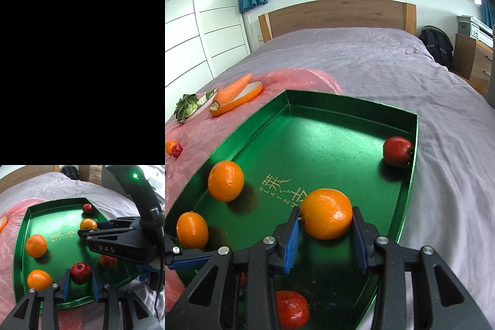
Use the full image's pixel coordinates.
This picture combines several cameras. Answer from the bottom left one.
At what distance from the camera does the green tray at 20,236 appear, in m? 0.140 m.
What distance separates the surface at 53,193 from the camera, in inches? 14.0 in.
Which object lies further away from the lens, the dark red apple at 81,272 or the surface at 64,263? The surface at 64,263.
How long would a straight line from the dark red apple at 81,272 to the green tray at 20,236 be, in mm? 161 mm.
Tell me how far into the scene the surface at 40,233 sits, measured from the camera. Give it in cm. 17.5 cm.
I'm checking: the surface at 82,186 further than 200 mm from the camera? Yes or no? Yes.
